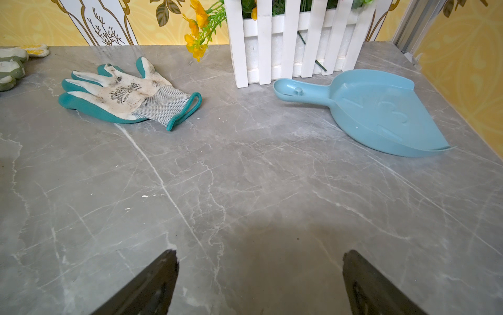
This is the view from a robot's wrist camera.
**Question:** For pointing straight at the dustpan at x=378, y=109, is the needed shift up or down in the camera frame?
**Answer:** up

**Question:** Tell me the end-effector-frame translation to the teal glove at x=114, y=96.
**Answer:** left: 21.2 cm, up: 4.7 cm, forward: 20.6 cm

**Question:** Determine if the end effector, advanced 30 cm along its pointing direction, would still be short of the dustpan. Answer yes or no.
**Answer:** no

**Question:** distance left right from fingers to the dustpan?
**Answer:** right: 16.1 cm

